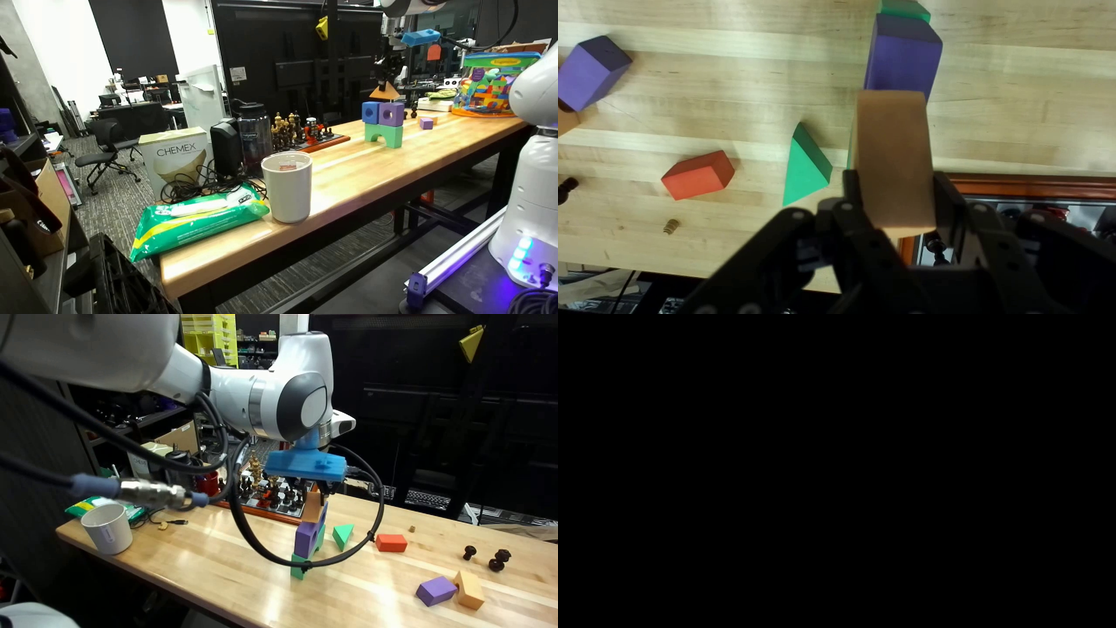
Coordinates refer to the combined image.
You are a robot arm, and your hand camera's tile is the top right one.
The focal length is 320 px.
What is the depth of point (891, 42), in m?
0.174
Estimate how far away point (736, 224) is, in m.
0.479
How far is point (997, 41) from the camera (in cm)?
30.8
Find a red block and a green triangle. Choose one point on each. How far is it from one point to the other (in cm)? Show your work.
Red block: pixel (694, 179), depth ≈ 38.9 cm
Green triangle: pixel (803, 174), depth ≈ 36.7 cm
Gap across the image ≈ 13.5 cm
Depth gap = 38.9 - 36.7 = 2.2 cm
Straight-line distance = sqrt(gap across the image^2 + depth gap^2) = sqrt(13.5^2 + 2.2^2) = 13.7 cm
